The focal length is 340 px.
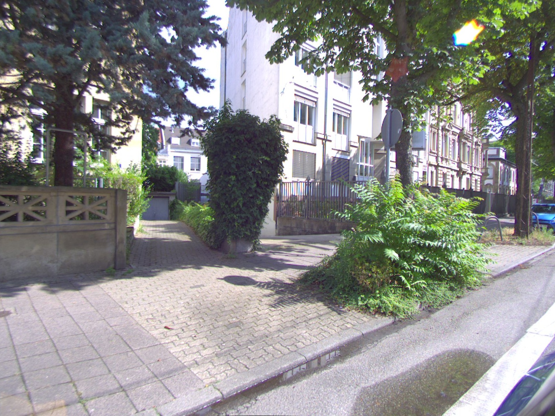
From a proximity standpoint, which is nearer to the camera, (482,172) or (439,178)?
(439,178)

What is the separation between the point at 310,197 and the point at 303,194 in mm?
3159

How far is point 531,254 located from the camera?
33.6 ft

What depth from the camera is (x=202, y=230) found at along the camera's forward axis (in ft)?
34.5

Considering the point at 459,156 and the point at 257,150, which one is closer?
the point at 257,150

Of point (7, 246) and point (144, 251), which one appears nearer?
point (7, 246)

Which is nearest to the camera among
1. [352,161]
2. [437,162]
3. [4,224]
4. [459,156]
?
[4,224]

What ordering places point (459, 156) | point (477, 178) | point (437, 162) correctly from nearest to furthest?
point (437, 162)
point (459, 156)
point (477, 178)

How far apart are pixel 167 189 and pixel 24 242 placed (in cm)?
3140

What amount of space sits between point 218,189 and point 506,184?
64.5 m

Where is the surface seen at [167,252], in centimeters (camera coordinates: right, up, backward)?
(-253, -99, -775)

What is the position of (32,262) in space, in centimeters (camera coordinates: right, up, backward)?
(-375, -80, -509)

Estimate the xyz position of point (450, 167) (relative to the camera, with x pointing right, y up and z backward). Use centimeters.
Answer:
(1822, 417, -3744)

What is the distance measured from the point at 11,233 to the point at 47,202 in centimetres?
65

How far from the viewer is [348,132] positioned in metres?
23.1

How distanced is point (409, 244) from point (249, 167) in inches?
148

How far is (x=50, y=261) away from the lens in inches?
207

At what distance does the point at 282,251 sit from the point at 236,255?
1.37 metres

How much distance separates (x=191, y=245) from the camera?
903cm

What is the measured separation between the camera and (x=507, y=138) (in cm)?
2581

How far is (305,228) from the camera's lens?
16497mm

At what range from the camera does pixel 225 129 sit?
7605 mm

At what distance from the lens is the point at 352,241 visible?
18.7ft
